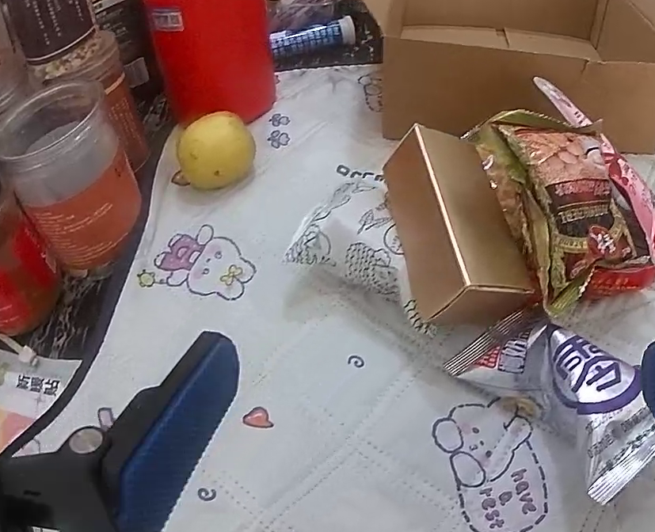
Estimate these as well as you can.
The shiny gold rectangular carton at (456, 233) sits 21.4 centimetres from the camera.
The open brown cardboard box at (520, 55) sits 28.2 centimetres from the camera.
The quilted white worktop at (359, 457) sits 22.1 centimetres from the camera.
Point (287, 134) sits 38.6 centimetres from the camera.
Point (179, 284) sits 30.2 centimetres from the camera.
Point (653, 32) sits 30.9 centimetres from the camera.
